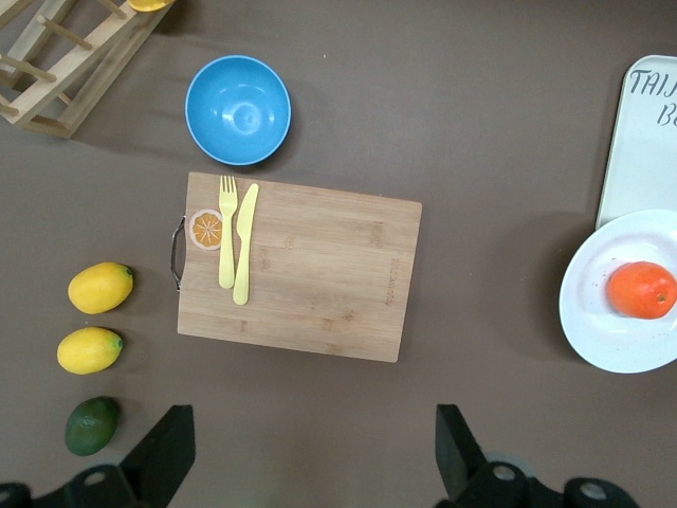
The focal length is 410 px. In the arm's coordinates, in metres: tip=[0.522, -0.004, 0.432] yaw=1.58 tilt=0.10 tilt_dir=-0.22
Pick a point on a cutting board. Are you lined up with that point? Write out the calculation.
Cutting board: pixel (332, 251)
Spot straight below the gripper: (341, 248)
Gap right in the image ≈ -0.012 m
Gap up in the image ≈ -0.004 m
Image right, in the arm's axes = (cos(yaw), sin(yaw)) = (cos(1.58), sin(1.58)) = (-0.009, 1.000)
Image up, in the arm's axes = (-sin(yaw), cos(yaw)) = (-1.000, -0.009)
Move = gap right × image right + gap up × image up = -0.012 × (-0.009, 1.000) + (-0.004) × (-1.000, -0.009) = (0.004, -0.012) m
Target = tip + move = (0.522, -0.004) + (0.004, -0.012) = (0.526, -0.016) m
Distance to move = √(0.004² + (-0.012)²) = 0.013 m
Lined up (within 0.02 m)? 0.013 < 0.02, so yes
